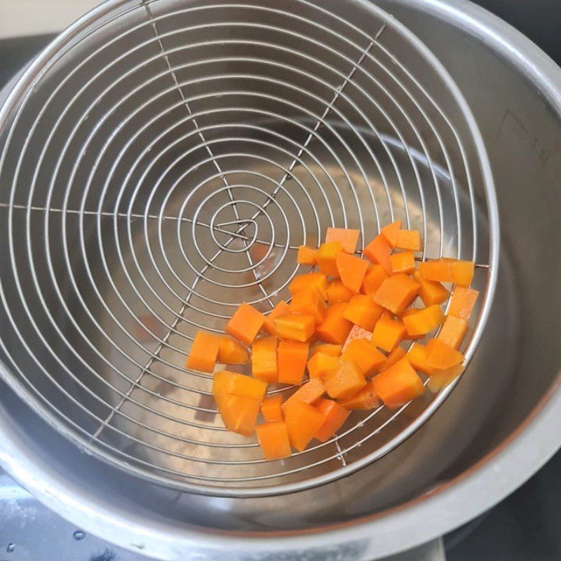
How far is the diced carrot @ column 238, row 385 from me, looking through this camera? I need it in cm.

31.6 cm or so.

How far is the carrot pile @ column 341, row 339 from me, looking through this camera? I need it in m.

0.328 m.

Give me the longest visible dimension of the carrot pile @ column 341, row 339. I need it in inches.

Around 4.5 in, longest side.

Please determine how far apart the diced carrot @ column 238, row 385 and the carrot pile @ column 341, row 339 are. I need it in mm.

Roughly 46 mm.

